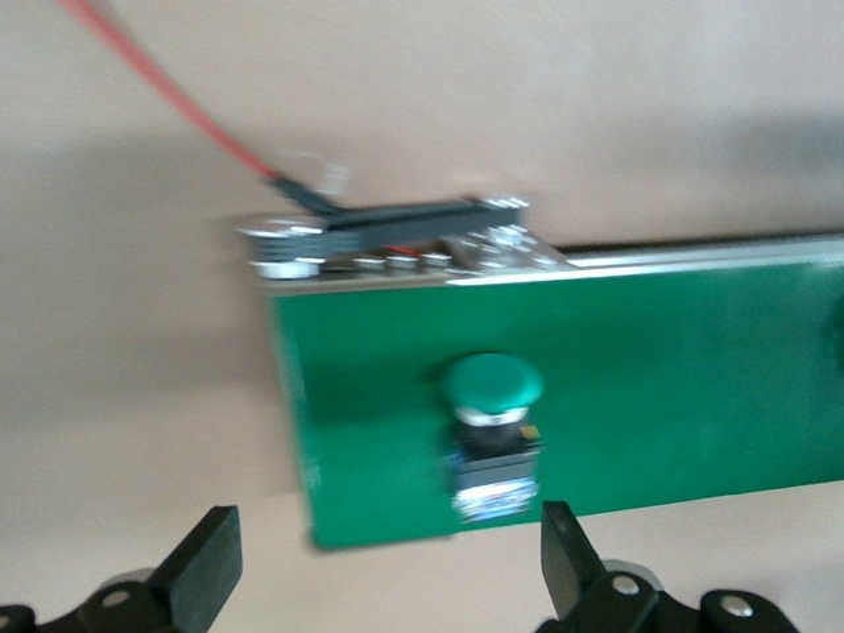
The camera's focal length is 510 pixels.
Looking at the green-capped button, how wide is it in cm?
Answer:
2.8
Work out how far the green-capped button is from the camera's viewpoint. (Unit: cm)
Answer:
23.6
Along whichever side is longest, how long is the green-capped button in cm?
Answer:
4.7
